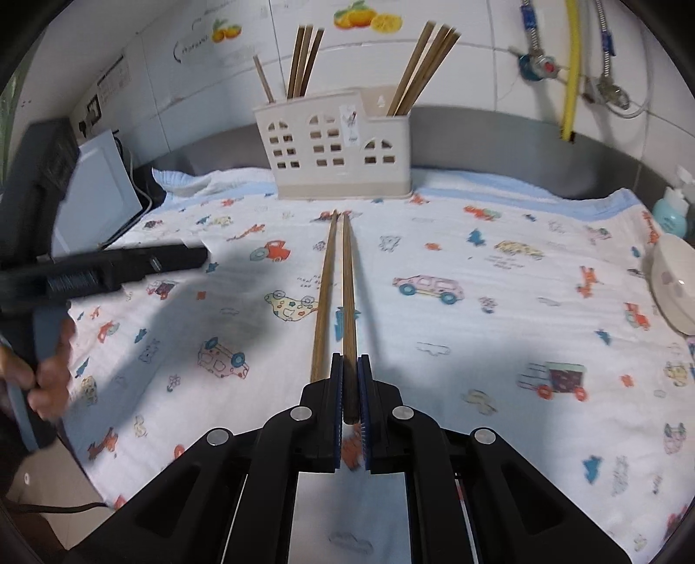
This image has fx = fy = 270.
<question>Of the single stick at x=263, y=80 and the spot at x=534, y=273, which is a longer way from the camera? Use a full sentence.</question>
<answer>Checking the single stick at x=263, y=80 against the spot at x=534, y=273, the farther from the camera turns out to be the single stick at x=263, y=80.</answer>
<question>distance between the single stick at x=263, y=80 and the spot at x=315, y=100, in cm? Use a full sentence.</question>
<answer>A string stretched from the single stick at x=263, y=80 to the spot at x=315, y=100 would measure 13.0 cm.</answer>
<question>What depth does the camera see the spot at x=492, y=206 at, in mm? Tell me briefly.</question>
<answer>The depth of the spot at x=492, y=206 is 289 mm.</answer>
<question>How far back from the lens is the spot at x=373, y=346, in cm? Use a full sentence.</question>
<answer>Measured from the camera, the spot at x=373, y=346 is 17.5 cm away.</answer>
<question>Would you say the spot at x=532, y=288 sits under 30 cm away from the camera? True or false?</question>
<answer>True</answer>
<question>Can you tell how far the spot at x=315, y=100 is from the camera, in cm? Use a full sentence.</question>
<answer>The distance from the camera to the spot at x=315, y=100 is 24.2 cm.</answer>
